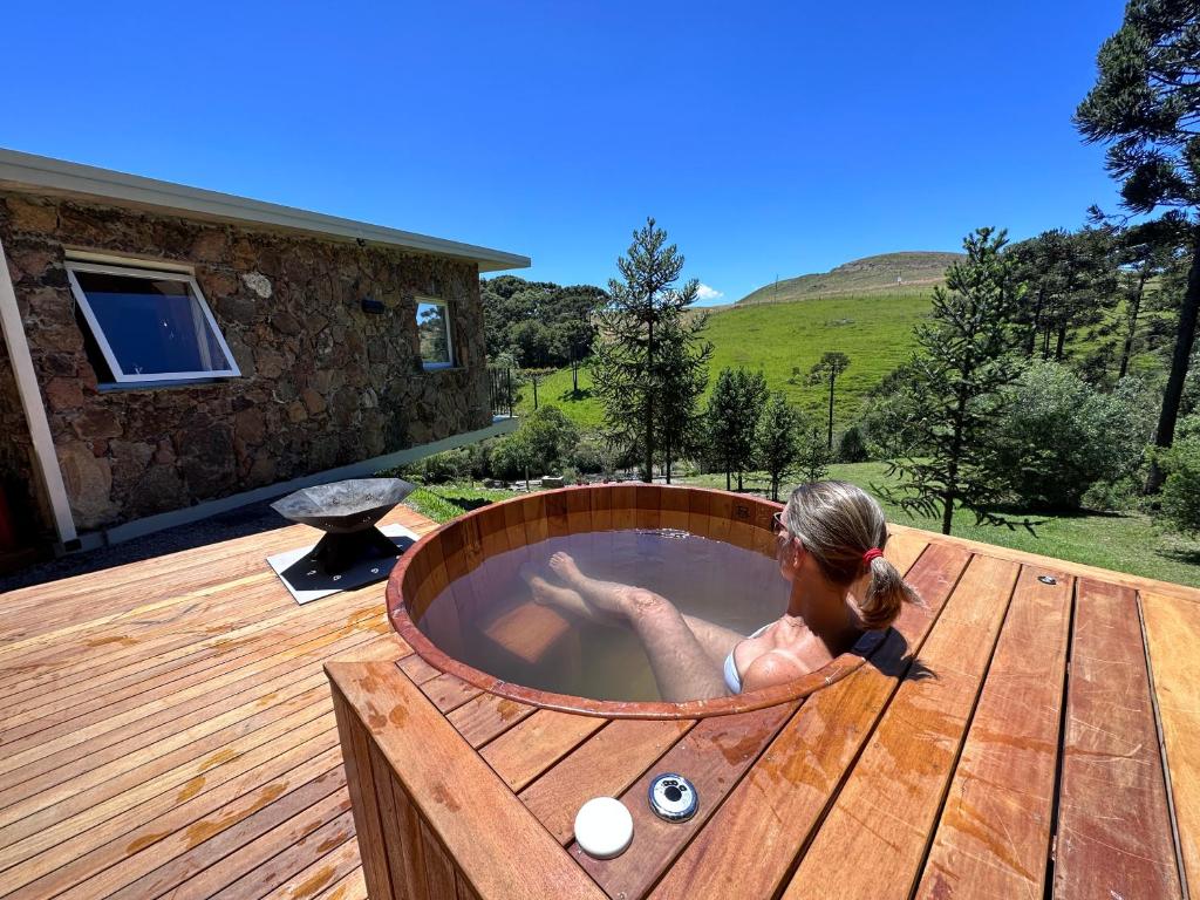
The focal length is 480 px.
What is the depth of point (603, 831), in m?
0.755
